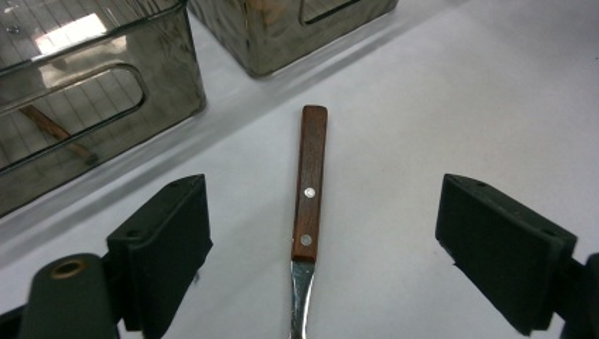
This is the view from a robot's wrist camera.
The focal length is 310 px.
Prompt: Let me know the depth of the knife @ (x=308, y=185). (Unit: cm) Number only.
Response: 17.4

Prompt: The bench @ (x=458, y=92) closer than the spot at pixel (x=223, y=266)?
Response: Nope

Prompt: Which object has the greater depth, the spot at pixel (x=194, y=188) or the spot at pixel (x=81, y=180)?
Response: spot at pixel (x=81, y=180)

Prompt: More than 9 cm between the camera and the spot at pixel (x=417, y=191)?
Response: Yep

